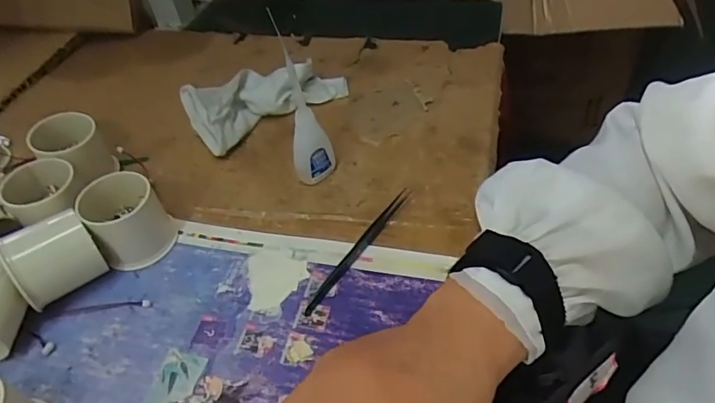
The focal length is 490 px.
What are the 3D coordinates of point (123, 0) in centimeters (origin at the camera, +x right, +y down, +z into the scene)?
(-28.7, -24.7, 60.1)

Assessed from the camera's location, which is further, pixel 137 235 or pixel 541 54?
pixel 541 54

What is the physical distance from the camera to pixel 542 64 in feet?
4.28

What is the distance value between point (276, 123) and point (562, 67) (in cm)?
109.7

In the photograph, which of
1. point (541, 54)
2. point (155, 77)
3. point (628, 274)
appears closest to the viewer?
point (628, 274)

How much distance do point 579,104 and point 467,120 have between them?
3.636 ft

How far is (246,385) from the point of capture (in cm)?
29.3

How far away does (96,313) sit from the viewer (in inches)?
13.16

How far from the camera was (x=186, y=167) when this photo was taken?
43.9 cm

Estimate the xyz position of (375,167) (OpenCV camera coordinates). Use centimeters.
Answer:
(1.5, -2.9, 41.6)

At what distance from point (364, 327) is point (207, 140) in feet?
0.77

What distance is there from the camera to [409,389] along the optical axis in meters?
0.20

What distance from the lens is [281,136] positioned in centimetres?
46.4

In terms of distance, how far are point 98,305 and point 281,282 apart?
0.415ft

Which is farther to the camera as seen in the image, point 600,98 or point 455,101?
point 600,98

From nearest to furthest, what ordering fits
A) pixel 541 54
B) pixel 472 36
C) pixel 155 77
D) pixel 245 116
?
1. pixel 245 116
2. pixel 155 77
3. pixel 472 36
4. pixel 541 54

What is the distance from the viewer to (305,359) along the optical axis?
301mm

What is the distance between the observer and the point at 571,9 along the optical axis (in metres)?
1.06

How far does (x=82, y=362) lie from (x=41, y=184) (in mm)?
155

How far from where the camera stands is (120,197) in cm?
36.7

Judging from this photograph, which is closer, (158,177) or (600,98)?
(158,177)

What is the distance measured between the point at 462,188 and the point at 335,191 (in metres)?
0.10

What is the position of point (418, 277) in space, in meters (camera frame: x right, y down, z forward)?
(0.042, 0.052, 0.334)
